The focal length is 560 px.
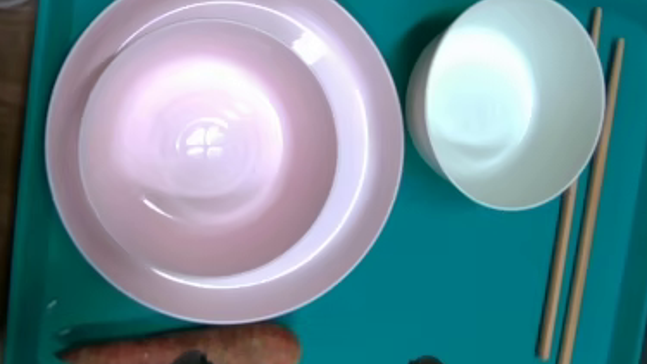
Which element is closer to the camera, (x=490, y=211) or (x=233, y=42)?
(x=233, y=42)

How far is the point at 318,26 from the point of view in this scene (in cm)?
30.5

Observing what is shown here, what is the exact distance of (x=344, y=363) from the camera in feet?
1.142

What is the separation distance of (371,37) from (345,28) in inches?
1.18

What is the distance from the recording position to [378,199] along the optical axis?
32.5 cm

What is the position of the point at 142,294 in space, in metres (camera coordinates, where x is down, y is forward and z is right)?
(0.058, 0.287, -0.093)

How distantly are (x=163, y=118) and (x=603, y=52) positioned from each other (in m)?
0.293

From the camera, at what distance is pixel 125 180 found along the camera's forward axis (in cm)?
28.3

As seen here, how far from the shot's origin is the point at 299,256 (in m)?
0.320

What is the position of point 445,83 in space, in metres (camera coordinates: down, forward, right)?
(-0.060, 0.344, 0.075)

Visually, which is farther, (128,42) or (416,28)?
(416,28)

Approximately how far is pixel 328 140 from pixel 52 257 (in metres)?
0.156

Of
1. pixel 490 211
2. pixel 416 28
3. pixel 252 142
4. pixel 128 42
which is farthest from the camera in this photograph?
pixel 490 211

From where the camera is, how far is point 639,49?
15.43 inches

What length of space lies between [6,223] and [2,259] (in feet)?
0.061

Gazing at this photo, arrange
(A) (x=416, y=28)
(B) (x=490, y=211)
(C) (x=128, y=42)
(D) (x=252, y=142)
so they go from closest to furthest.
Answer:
1. (C) (x=128, y=42)
2. (D) (x=252, y=142)
3. (A) (x=416, y=28)
4. (B) (x=490, y=211)

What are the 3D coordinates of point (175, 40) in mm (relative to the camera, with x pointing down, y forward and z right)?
(-71, 280, -75)

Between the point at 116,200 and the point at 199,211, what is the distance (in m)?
0.043

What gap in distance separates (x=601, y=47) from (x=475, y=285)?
0.182 m

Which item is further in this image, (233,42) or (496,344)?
(496,344)

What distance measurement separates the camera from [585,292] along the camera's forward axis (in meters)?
0.402

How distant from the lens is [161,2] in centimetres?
27.8

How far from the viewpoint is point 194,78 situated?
29.1 centimetres
